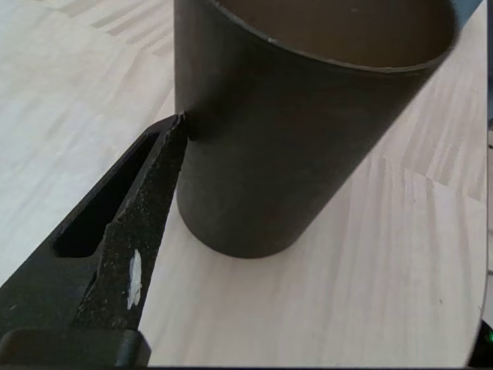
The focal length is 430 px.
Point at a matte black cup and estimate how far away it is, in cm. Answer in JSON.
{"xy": [315, 20], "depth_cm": 16.4}
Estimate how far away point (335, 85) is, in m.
0.105
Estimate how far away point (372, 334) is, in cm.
18.6
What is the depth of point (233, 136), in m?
0.127
